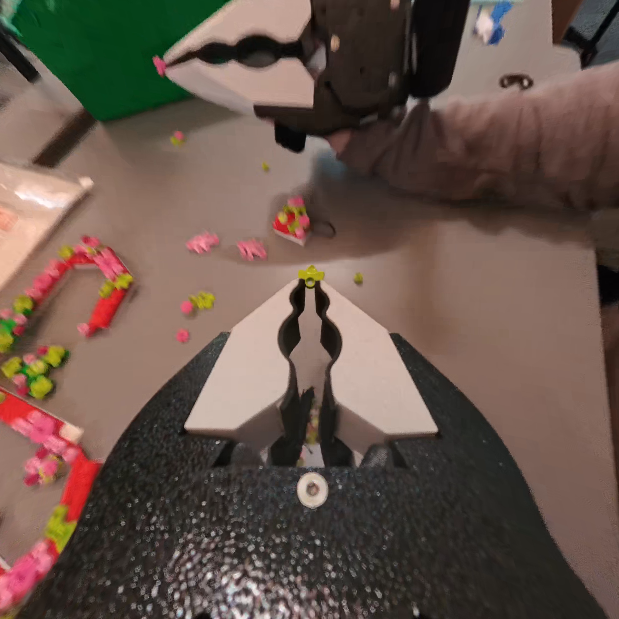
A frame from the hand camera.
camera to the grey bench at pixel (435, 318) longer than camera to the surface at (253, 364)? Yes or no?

yes

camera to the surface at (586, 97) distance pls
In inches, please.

Looks like 7.0 in.

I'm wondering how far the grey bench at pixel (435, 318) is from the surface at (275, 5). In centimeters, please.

They're about 23.0 cm apart.

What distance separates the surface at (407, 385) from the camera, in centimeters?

It's about 7.6 cm away.

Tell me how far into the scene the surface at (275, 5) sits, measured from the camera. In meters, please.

Estimated at 0.160 m.

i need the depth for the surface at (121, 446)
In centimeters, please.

6.0 cm.

